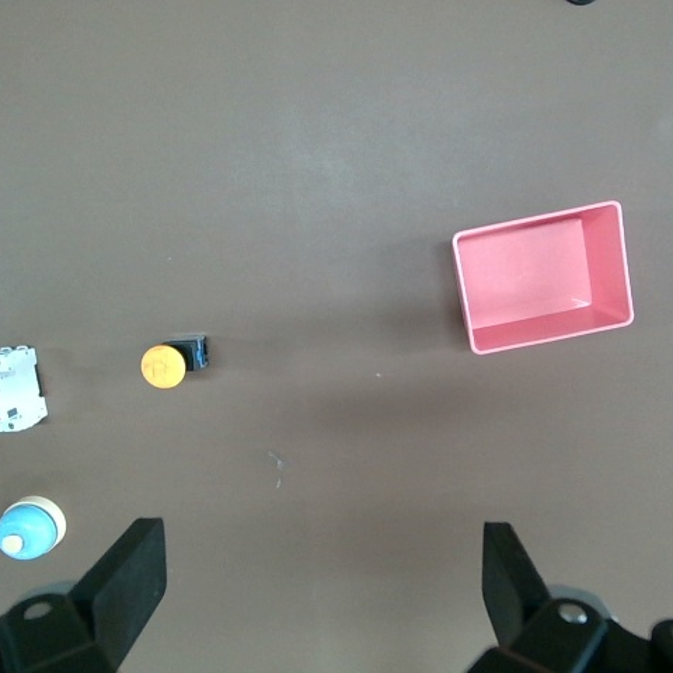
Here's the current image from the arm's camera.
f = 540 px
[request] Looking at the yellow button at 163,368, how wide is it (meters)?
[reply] 0.038 meters
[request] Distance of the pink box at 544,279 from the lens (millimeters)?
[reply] 532 millimeters
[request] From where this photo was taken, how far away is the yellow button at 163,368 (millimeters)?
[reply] 476 millimeters
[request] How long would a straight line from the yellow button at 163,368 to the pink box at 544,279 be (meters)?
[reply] 0.368 meters
